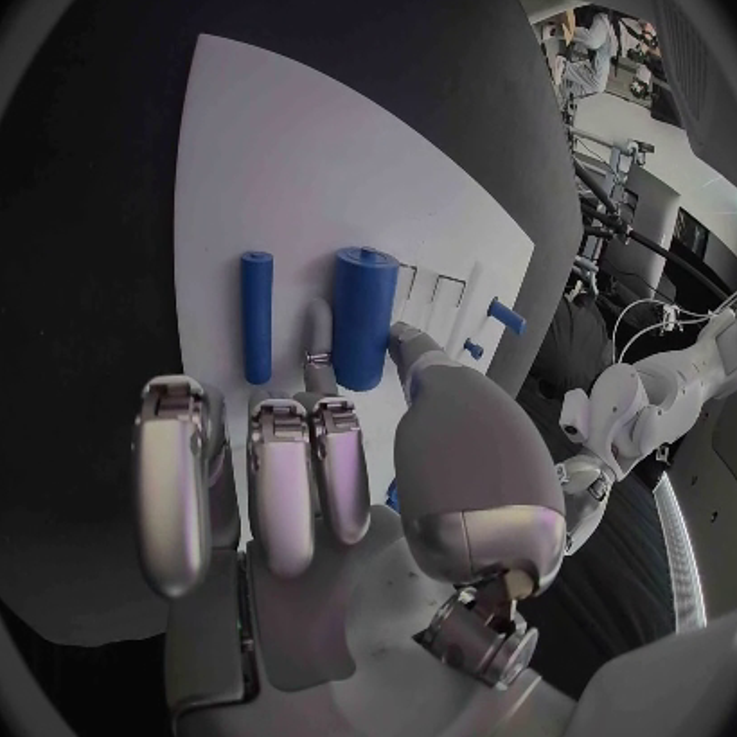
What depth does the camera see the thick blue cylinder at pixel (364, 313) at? 11.7 cm
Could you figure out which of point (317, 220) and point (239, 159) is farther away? point (317, 220)
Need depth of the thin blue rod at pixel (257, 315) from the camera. 9.8 cm
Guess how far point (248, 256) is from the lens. 9.2 cm
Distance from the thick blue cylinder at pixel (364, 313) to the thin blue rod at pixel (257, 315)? 5.0 cm
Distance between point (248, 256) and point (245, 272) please 0.7 cm
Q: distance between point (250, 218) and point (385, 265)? 6.4 cm
